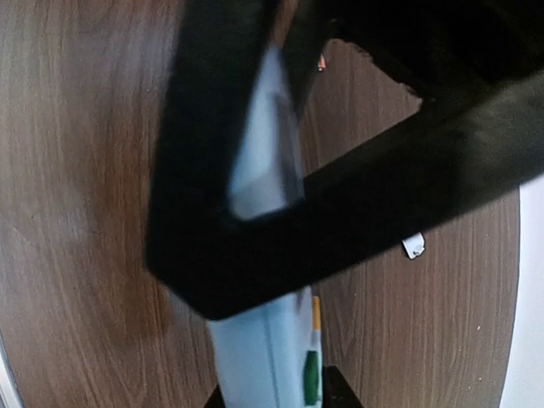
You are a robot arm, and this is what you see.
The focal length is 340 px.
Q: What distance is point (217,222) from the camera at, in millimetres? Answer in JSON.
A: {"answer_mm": 39}
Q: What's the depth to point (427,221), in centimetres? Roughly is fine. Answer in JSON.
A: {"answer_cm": 3}
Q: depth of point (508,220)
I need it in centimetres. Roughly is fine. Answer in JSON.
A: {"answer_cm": 46}
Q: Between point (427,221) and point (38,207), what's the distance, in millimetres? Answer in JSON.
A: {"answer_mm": 216}
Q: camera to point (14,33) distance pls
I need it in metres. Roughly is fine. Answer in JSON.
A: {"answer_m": 0.16}
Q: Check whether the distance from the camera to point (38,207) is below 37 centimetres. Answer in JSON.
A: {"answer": true}
